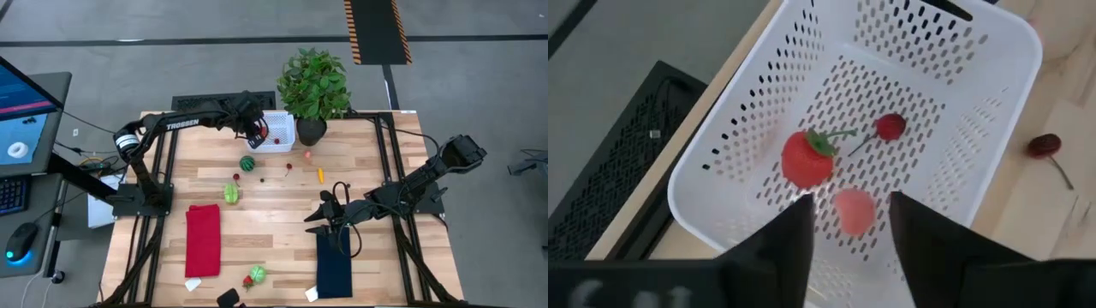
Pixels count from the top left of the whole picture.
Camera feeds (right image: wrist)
(1) Tell me the along-axis distance from the gripper's tips to the cherry at (891, 127). In cm, please. Leave out the unit.
Solution: 12.2
(2) Is the arm lined up on the cherry at (891, 127), give or take 2 cm? Write 1 for yes and 0 for no.
Solution: 0
(3) Distance of the strawberry at (807, 160) from the gripper fingertips? In cm, please. Leave out the unit.
Solution: 9.3
